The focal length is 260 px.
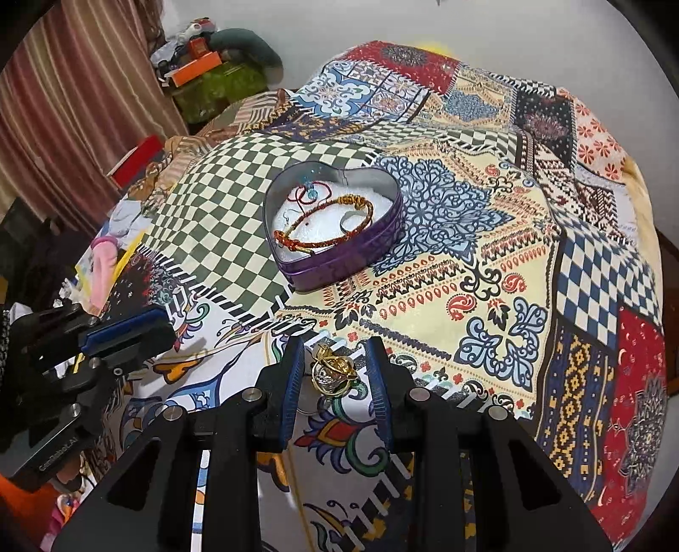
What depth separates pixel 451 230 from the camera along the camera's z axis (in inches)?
6.62

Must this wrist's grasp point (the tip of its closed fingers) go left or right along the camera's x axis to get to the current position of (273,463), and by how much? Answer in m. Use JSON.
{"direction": "left", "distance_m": 0.027}

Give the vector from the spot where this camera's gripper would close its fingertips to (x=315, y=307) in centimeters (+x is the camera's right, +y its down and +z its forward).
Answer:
(-1.0, -2.1, 2.5)

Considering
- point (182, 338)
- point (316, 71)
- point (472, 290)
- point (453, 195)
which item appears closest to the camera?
point (472, 290)

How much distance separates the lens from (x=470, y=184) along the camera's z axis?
0.645 feet

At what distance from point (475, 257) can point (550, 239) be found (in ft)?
0.22

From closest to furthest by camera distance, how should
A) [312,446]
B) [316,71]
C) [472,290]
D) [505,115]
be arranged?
1. [312,446]
2. [472,290]
3. [505,115]
4. [316,71]

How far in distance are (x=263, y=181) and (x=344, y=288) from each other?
0.15m

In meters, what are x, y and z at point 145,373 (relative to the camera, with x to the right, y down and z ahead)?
(-0.135, 0.068, 0.148)

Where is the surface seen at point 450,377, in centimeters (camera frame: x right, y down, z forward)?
(5.6, 4.6, 10.9)

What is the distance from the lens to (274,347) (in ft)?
0.44

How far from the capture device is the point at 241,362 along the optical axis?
131 millimetres

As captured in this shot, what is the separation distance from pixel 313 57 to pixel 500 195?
1515 mm

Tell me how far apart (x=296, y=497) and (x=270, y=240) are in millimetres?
147

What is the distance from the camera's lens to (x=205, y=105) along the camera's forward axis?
1145 millimetres

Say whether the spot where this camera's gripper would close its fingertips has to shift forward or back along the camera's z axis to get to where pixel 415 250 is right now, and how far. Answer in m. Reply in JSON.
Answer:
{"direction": "forward", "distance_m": 0.042}

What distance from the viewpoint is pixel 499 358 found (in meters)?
0.11

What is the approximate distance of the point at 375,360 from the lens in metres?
0.10

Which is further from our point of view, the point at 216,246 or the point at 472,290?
the point at 216,246

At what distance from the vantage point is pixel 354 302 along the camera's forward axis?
0.14 meters

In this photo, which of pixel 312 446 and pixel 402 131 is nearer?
pixel 312 446

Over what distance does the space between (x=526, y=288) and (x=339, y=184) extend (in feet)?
0.49

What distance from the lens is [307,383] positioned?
11.9 centimetres

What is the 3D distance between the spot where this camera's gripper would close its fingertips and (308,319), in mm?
25

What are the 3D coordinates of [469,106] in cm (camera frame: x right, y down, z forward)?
(27.0, -34.0, 37.4)

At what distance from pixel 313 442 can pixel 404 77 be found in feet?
1.89

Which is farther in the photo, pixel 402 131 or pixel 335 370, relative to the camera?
pixel 402 131
